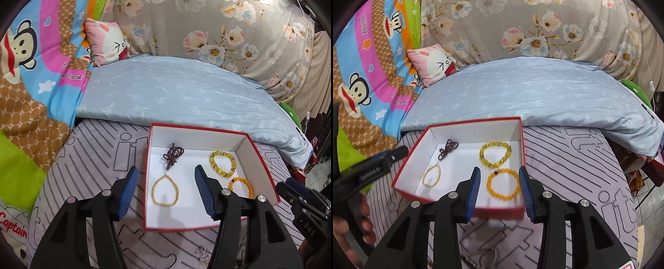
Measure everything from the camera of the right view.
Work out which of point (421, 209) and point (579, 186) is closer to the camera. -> Point (421, 209).
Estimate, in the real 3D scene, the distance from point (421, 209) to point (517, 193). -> Roughly 6.6 inches.
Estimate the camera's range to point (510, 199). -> Roughly 7.7 inches.
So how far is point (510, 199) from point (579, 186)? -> Roughly 5.0 inches.
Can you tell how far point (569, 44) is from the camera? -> Roughly 26.5 inches.
